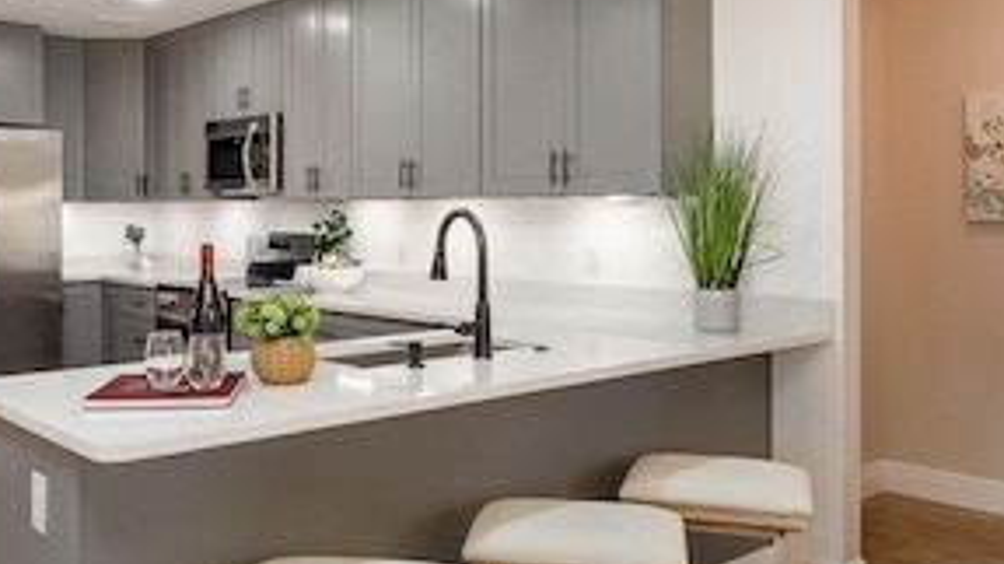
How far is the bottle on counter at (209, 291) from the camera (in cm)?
232.8
